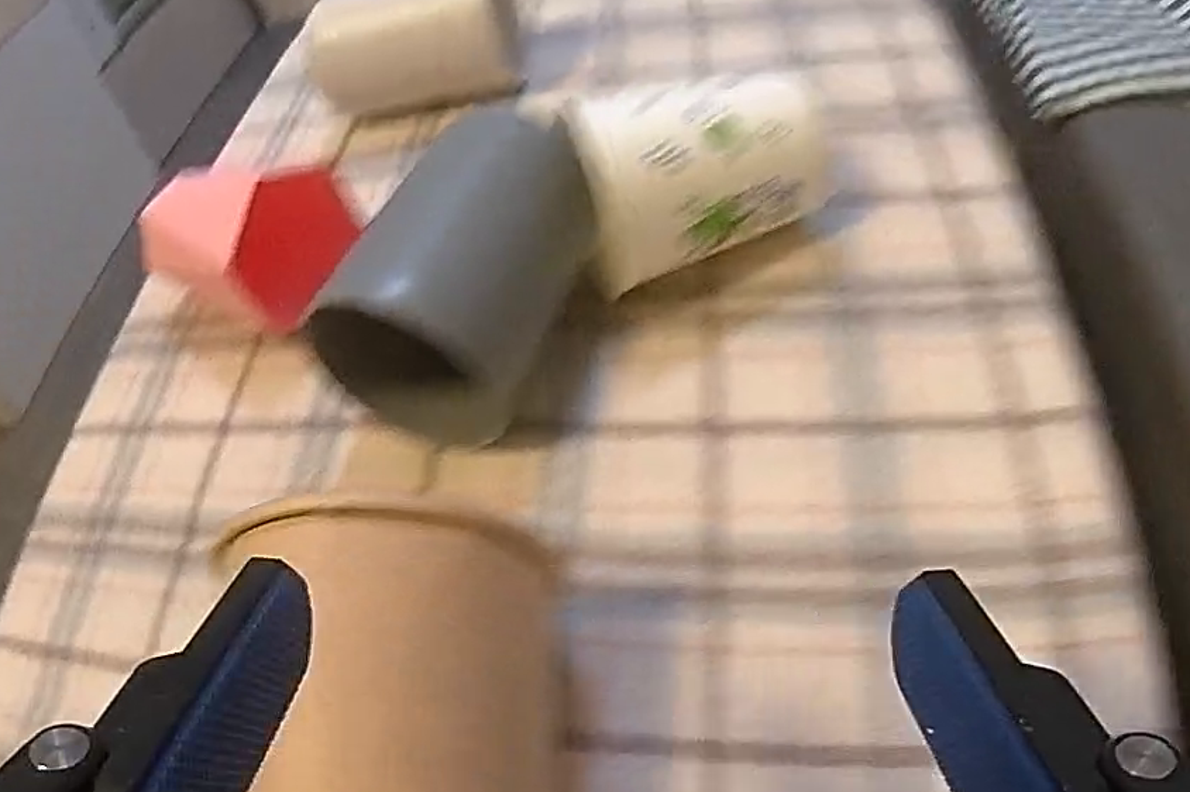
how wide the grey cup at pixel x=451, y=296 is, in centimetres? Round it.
7 cm

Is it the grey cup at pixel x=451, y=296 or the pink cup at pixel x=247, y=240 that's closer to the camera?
The grey cup

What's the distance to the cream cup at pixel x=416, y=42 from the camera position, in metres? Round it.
0.39 m

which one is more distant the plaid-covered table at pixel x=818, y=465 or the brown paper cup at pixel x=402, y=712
The plaid-covered table

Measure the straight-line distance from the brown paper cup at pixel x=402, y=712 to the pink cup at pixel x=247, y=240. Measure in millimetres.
198 mm

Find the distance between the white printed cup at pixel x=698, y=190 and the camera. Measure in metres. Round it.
0.27 m

